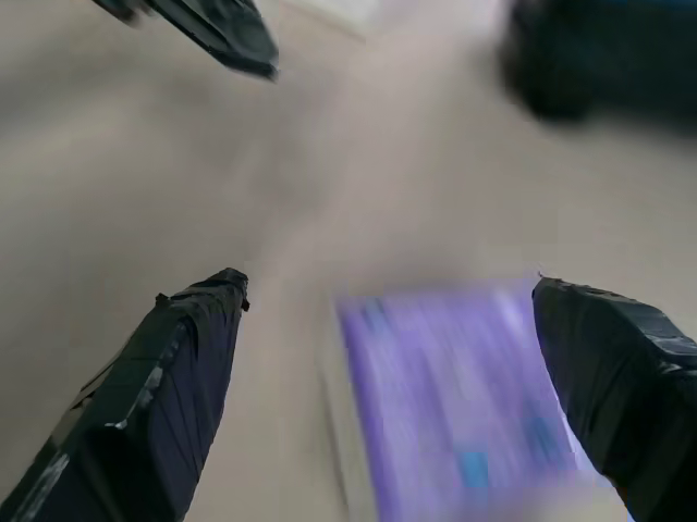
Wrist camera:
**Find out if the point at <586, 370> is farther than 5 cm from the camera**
yes

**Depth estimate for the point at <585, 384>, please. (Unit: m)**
about 0.078 m

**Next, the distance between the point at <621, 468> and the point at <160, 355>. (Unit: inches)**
about 2.9 in

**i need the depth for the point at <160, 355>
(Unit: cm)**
about 6.3 cm

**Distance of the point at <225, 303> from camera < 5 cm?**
no

